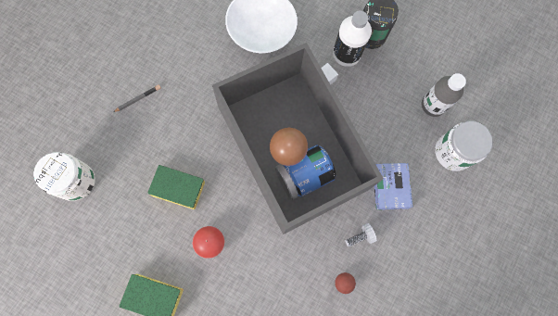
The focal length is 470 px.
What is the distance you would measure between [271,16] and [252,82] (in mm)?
201

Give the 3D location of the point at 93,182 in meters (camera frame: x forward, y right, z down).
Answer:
(0.929, -0.364, 0.048)

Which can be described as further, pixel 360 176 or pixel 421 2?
pixel 421 2

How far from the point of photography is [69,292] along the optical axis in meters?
0.893

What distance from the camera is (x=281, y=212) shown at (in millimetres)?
820

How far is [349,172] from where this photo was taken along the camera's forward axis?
96.0 centimetres

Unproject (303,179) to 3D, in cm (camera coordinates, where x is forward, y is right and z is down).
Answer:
(87.7, 4.7, 4.0)

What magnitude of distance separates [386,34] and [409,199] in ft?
1.143

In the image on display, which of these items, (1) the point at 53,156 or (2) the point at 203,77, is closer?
(1) the point at 53,156

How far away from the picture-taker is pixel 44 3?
3.388 feet

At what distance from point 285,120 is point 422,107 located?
29.8 cm

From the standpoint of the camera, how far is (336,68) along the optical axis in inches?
40.08

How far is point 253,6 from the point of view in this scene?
103.6 cm

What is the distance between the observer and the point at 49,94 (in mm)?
984

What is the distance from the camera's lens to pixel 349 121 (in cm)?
86.3

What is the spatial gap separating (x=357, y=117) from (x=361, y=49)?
0.142 meters
